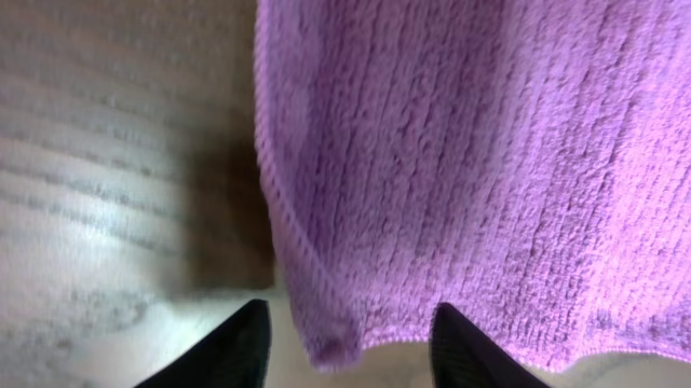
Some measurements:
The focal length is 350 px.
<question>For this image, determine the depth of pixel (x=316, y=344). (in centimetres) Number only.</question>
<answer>8.4</answer>
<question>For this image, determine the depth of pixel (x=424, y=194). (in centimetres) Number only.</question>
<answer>10.9</answer>
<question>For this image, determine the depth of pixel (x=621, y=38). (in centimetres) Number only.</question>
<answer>11.4</answer>
